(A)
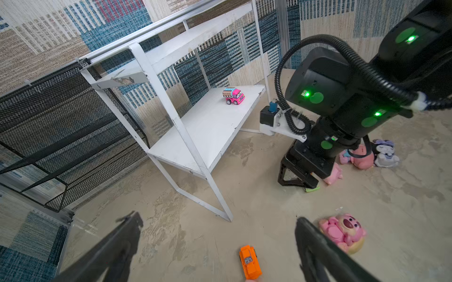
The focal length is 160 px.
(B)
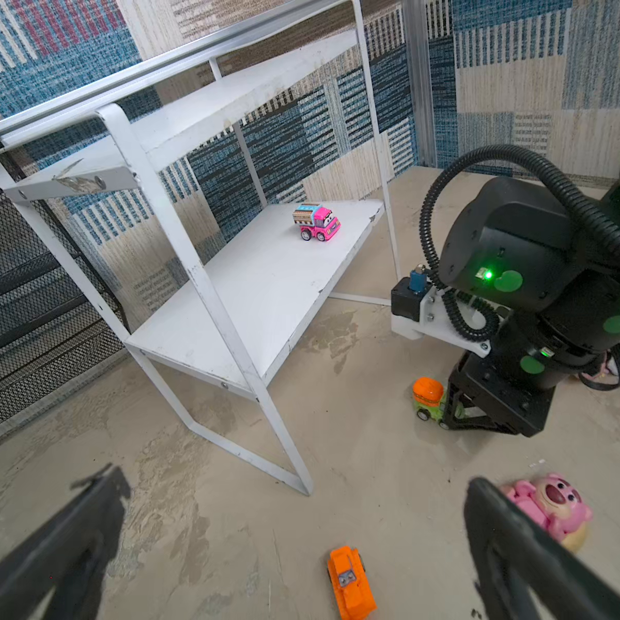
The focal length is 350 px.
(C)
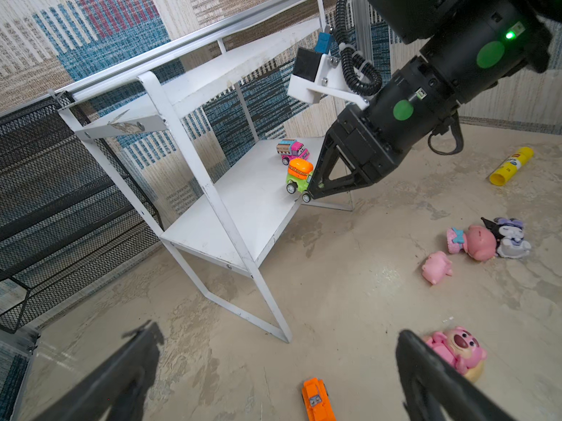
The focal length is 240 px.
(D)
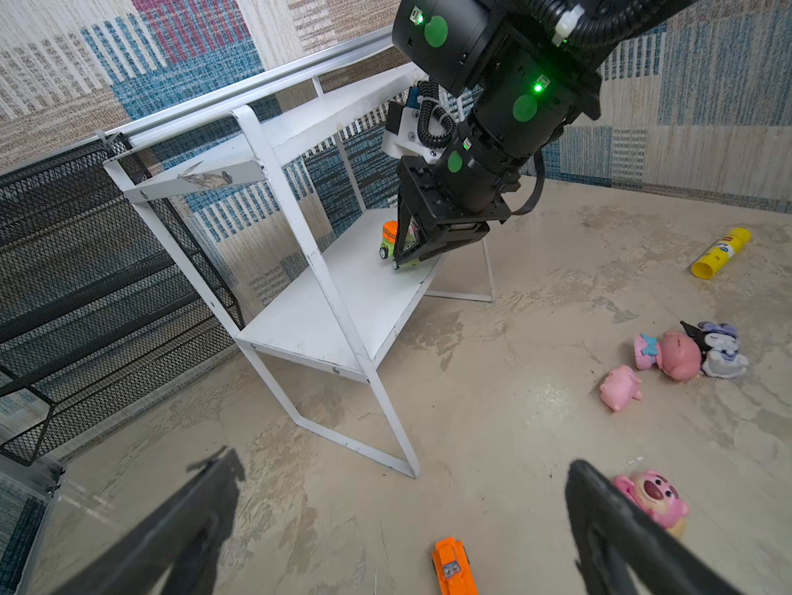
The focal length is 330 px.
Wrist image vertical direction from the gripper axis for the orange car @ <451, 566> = down
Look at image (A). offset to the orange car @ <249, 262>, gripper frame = right 6.0 centimeters / down 22.1 centimeters / forward 9.3 centimeters
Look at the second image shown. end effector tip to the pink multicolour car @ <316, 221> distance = 33.5 centimeters
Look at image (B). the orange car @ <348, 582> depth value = 27.9 centimeters
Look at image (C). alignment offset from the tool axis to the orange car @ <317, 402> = right 4.9 centimeters / down 22.7 centimeters
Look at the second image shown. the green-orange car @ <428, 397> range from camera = 36.4 centimeters
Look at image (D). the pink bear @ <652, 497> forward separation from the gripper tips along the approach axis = 10.4 centimeters
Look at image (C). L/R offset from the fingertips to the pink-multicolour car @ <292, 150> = right 3.0 centimeters
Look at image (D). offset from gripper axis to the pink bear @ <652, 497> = right 20.2 centimeters / down 17.0 centimeters
